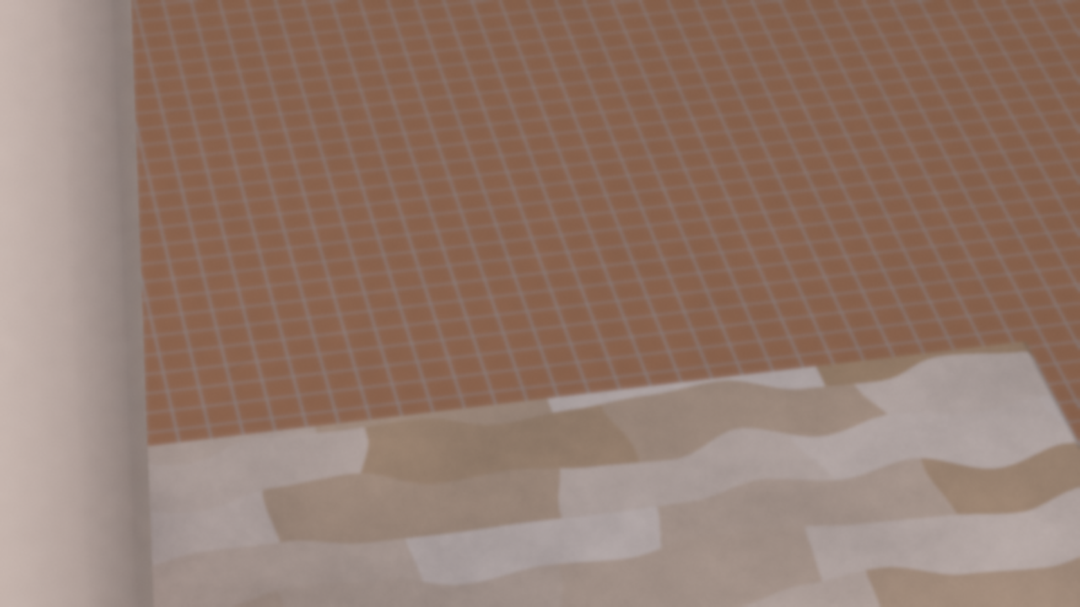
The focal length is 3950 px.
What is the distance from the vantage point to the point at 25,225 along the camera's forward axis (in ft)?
2.144

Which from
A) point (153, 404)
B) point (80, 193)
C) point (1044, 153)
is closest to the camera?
point (80, 193)

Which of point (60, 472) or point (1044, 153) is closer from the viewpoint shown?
point (60, 472)

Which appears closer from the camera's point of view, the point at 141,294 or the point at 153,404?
the point at 141,294

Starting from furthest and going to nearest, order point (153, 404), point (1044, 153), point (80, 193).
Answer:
point (1044, 153), point (153, 404), point (80, 193)

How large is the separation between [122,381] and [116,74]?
62 millimetres

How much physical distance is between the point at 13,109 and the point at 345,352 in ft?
6.005

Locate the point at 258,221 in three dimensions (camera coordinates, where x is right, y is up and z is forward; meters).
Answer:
(-0.184, 0.054, 2.583)

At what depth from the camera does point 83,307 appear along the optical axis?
0.671 metres

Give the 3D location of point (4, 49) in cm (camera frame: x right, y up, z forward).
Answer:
(-8.6, 4.1, 63.2)

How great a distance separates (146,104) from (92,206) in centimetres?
204.3

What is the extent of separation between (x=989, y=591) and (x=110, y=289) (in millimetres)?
494

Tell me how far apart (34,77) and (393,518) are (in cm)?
51.5

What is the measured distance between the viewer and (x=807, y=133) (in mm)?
2676

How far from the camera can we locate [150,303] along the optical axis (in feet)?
8.228

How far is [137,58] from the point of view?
2740 mm

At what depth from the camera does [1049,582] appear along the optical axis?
1123 millimetres

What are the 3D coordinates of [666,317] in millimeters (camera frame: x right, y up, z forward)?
(80, -9, 2503)

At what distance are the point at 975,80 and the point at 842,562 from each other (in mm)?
1634

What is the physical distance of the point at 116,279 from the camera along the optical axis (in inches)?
26.65

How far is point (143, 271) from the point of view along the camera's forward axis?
2.535 meters

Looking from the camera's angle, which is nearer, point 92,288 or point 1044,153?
point 92,288

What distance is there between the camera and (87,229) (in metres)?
0.664
